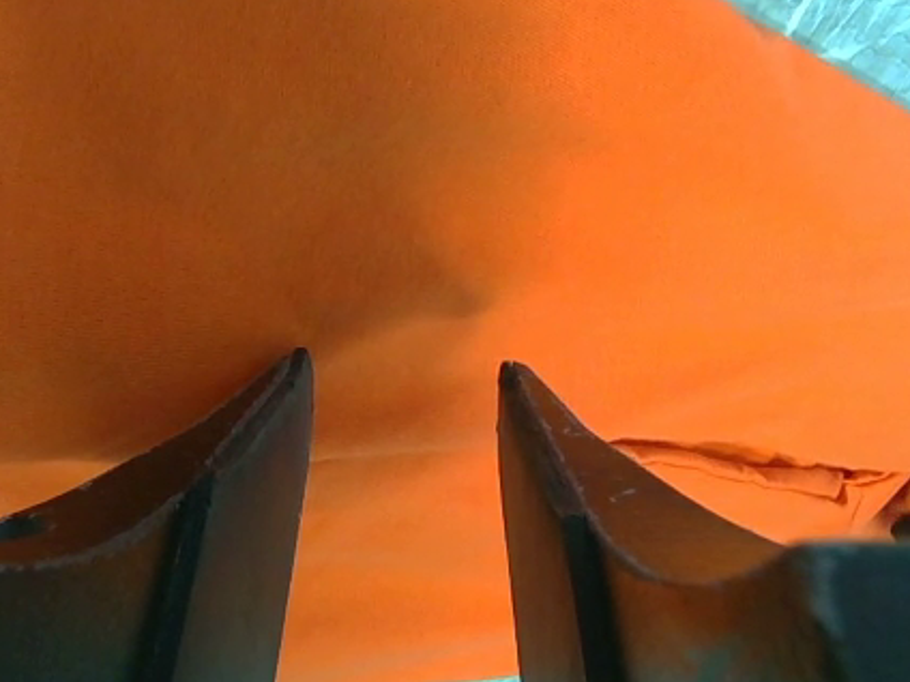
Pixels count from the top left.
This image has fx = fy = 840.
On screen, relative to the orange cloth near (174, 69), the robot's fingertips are lower.
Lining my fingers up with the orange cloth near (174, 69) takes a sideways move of 3 cm left.
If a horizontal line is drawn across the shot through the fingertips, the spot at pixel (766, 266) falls above it.
